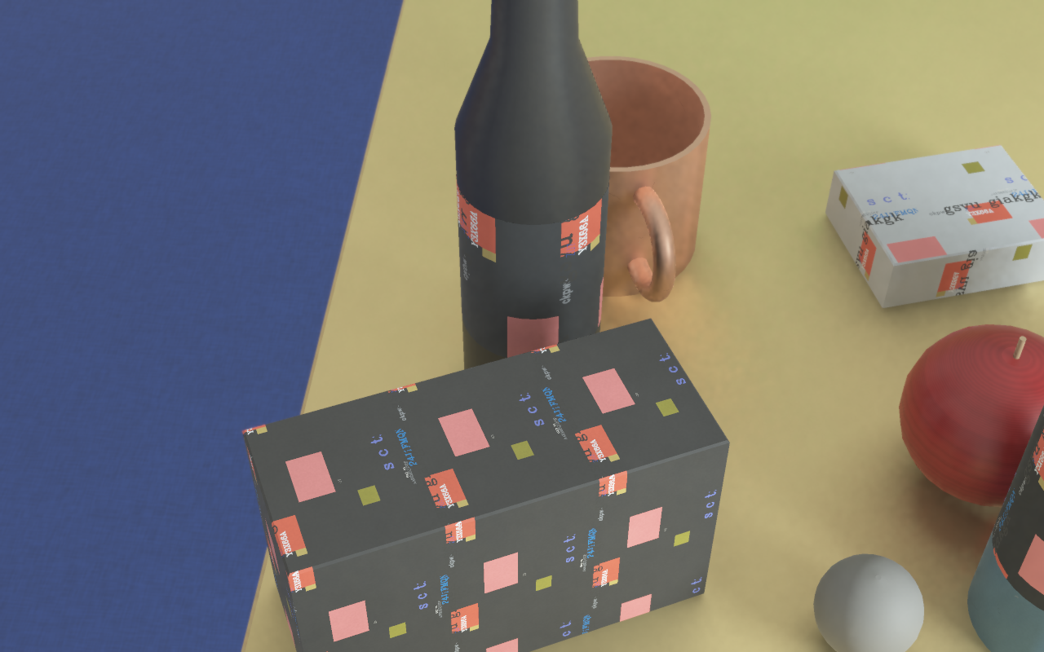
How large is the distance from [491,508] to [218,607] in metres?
0.870

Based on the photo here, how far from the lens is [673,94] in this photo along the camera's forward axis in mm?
661

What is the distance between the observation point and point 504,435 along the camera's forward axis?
475mm

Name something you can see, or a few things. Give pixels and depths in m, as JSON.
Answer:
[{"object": "ball", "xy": [869, 605], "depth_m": 0.493}]

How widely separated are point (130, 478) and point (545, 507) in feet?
3.242

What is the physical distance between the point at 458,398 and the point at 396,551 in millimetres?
65

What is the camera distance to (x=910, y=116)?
0.758m

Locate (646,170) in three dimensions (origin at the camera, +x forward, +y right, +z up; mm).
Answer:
(604, 54, 68)

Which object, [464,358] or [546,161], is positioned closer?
[546,161]

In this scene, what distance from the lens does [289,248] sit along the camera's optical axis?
1599mm

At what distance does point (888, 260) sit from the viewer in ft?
2.086

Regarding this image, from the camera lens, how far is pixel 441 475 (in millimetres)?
462

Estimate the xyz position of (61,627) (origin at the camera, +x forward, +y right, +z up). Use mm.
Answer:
(1242, -415, -271)

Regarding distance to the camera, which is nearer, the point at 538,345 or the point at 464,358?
the point at 538,345

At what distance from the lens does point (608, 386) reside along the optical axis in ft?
1.609

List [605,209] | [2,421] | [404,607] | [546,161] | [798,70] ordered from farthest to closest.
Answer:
[2,421] → [798,70] → [605,209] → [546,161] → [404,607]

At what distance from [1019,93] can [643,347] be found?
1.256 ft

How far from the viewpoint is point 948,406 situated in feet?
1.753
